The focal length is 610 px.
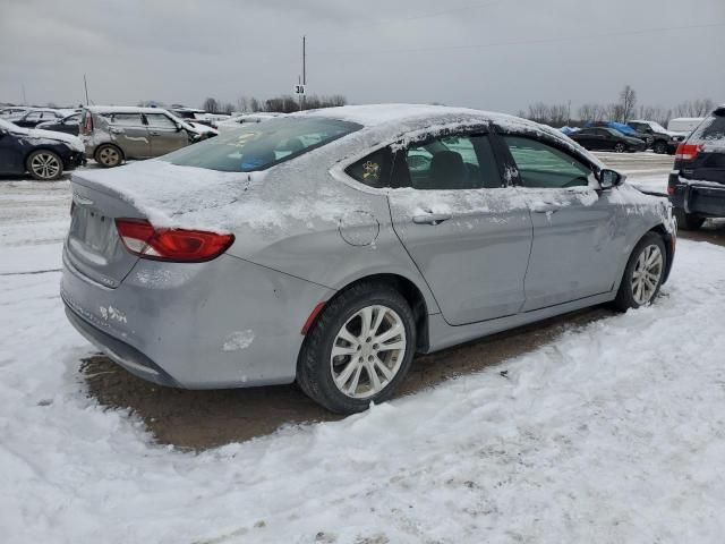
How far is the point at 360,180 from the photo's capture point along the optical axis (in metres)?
3.13

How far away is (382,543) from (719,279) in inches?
197

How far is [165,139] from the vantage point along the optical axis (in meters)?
15.5

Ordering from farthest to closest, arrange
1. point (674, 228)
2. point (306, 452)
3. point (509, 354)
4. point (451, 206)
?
point (674, 228) → point (509, 354) → point (451, 206) → point (306, 452)

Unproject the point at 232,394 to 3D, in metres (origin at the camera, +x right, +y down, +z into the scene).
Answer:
(-0.74, 0.70, 3.46)

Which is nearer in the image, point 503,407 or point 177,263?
point 177,263

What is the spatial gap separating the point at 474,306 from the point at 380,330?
654 mm

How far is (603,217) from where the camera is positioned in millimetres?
4301

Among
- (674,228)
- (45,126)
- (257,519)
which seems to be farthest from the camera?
(45,126)

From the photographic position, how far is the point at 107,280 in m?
2.86

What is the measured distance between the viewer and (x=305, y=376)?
9.91ft

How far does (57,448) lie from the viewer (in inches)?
111

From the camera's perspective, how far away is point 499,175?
3.74 m

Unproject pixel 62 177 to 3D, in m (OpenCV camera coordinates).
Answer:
(-6.48, -2.05, 13.10)

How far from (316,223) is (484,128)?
1464mm

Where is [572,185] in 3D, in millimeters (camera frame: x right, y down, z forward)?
(1473, -608, 4246)

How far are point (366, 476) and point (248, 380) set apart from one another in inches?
27.7

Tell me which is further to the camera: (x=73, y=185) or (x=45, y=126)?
(x=45, y=126)

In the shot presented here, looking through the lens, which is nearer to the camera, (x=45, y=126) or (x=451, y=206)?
(x=451, y=206)

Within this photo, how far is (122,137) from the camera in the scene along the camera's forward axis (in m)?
14.6

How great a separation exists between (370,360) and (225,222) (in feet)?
3.56

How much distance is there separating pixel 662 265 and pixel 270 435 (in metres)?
3.65

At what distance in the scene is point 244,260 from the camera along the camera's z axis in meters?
2.67
